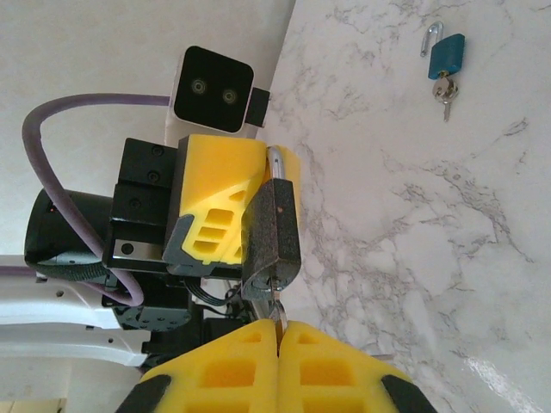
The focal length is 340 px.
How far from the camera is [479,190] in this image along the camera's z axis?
214 millimetres

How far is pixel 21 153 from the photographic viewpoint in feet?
1.878

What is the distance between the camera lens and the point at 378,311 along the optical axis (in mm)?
274

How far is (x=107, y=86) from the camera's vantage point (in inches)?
22.81

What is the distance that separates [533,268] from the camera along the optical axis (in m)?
0.178

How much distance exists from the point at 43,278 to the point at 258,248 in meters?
0.265

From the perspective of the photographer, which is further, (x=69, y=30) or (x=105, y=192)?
(x=105, y=192)

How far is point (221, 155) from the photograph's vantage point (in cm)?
12.5

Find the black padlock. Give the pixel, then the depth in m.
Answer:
(273, 237), 0.094 m

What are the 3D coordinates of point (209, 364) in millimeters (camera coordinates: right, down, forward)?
(-14, 32, 70)

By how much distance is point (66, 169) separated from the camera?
1.988 feet

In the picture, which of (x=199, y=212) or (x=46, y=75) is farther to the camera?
(x=46, y=75)

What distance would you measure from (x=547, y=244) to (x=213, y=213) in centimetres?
17.2

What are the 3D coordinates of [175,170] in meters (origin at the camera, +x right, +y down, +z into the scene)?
(-0.046, -0.018, 0.157)

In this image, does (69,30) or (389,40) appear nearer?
(389,40)

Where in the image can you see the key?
(277, 312)

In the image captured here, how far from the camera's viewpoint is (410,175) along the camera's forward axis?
268 mm

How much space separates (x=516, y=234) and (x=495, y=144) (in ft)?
0.192

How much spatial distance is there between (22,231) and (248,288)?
69.0cm
